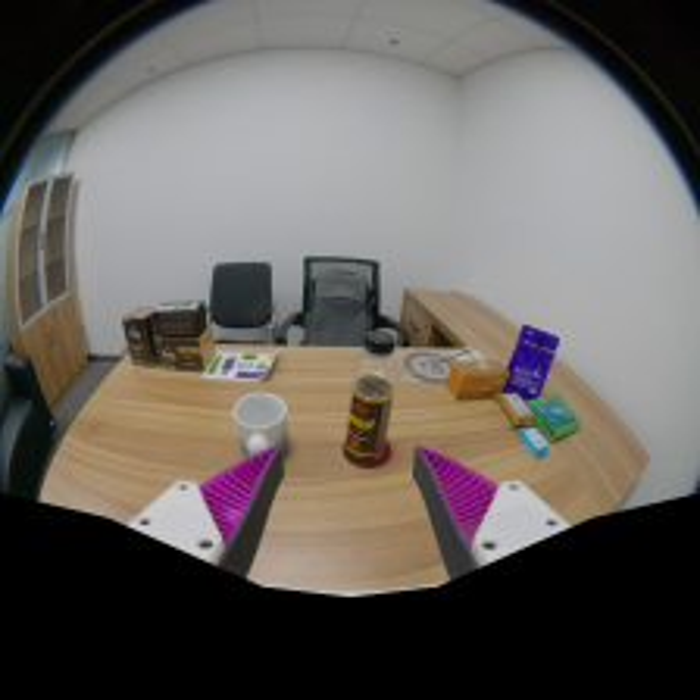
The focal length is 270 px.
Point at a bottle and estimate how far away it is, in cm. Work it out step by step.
Location: (376, 370)
Opposite edges: (353, 396), (390, 400)
Size in pixels = √((390 − 353)² + (400 − 396)²) = 37 px
Real size ≈ 5.4 cm
Distance = focal length × real size ÷ size in pixels = 270 × 5.4 ÷ 37 = 39.4 cm
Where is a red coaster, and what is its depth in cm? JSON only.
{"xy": [385, 454], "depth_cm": 46.7}
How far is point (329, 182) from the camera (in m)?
1.520
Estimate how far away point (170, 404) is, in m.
0.504
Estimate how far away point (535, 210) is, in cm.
97.2
